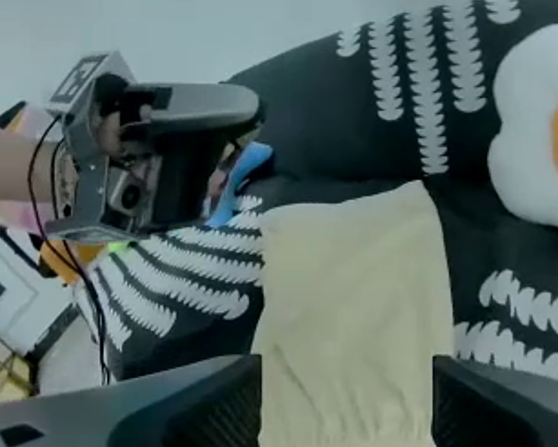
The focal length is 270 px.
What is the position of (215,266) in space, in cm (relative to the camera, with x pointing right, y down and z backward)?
(-11.6, 7.6, -50.2)

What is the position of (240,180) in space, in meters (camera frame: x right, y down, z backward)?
(-0.097, -0.106, -0.696)

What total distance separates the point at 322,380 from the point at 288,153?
0.519m

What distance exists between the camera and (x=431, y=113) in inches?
14.59

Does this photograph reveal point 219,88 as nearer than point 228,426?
No

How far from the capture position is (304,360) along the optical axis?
0.255 m

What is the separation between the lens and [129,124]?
178 mm

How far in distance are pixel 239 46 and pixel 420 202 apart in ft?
1.977

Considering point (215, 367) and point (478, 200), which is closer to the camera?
point (215, 367)

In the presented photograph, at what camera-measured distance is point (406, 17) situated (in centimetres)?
35.3

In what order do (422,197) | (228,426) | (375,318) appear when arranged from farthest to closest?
1. (422,197)
2. (375,318)
3. (228,426)

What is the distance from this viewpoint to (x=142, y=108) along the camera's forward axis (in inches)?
7.03

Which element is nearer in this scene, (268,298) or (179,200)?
(179,200)

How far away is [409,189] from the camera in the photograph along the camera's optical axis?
1.335 feet

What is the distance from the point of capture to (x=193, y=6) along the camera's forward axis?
650mm

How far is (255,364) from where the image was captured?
0.299 ft

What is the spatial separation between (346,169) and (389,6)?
325 mm

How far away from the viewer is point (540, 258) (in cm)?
21.1

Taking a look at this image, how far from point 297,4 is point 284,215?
44.1 centimetres

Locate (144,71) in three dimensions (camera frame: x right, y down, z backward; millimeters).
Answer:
(-552, -586, -998)

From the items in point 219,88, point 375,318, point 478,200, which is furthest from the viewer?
point 478,200

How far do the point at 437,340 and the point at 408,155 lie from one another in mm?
342

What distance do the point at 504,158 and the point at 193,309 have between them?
50.1cm
